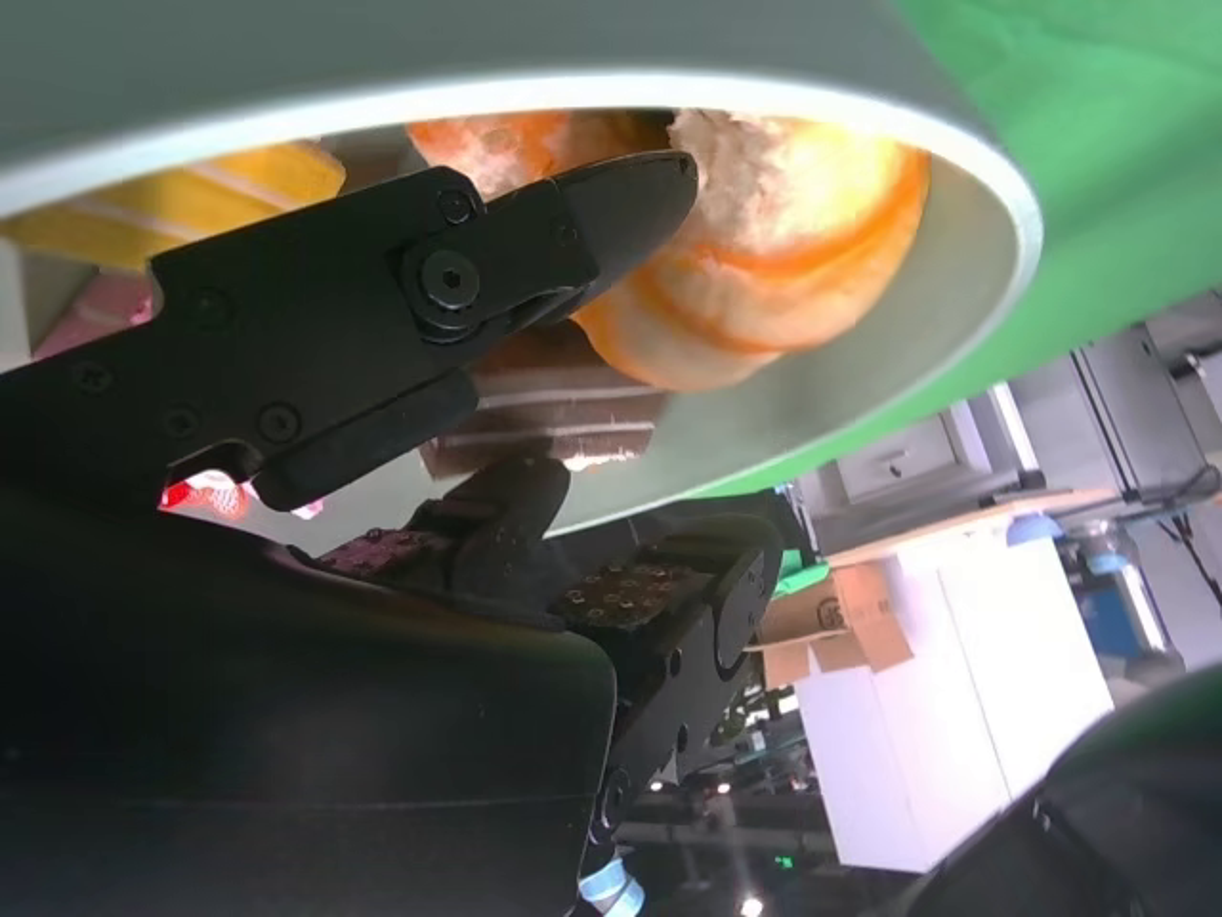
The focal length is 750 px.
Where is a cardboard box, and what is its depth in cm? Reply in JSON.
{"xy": [842, 621], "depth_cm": 240.5}
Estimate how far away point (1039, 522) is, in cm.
209.5
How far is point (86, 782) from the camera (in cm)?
4.9
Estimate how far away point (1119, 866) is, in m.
0.137
